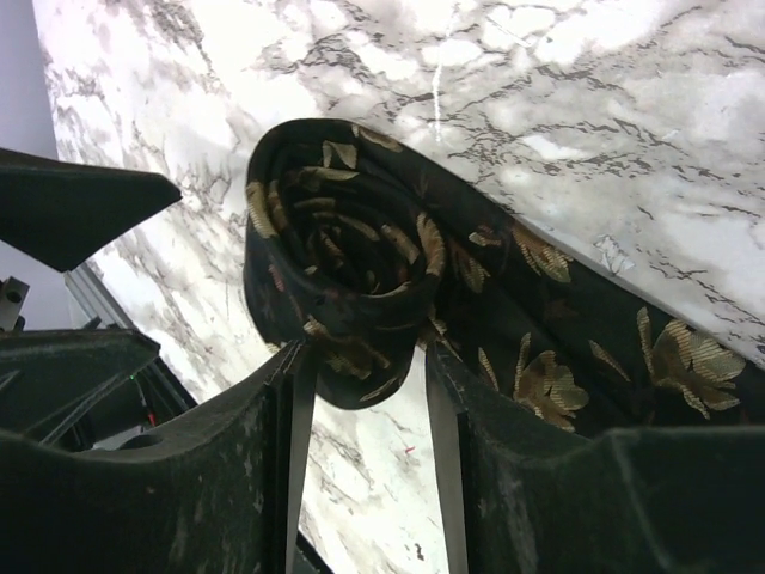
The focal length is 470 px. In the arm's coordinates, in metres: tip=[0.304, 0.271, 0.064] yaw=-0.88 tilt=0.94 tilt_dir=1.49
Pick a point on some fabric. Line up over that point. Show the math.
Fabric: pixel (378, 256)
Going straight down, the gripper lands at: (367, 351)
Offset right in the picture ≈ -0.022 m, ignoring height (the point only appears right of the landing spot because of the viewpoint)
Offset up in the picture ≈ 0.023 m
Picture right, in the arm's axes = (cos(yaw), sin(yaw)) = (cos(-0.88), sin(-0.88)) = (0.637, -0.771)
Picture up, in the arm's axes = (-sin(yaw), cos(yaw)) = (0.771, 0.637)
Move = offset right × picture right + offset up × picture up = -0.022 × (0.637, -0.771) + 0.023 × (0.771, 0.637) = (0.004, 0.032) m
New position = tip + move = (0.304, 0.271) + (0.004, 0.032) = (0.308, 0.303) m
Length of the move = √(0.004² + 0.032²) = 0.032 m
Lined up to begin with (within 0.02 m)? 0.032 ≥ 0.02, so no
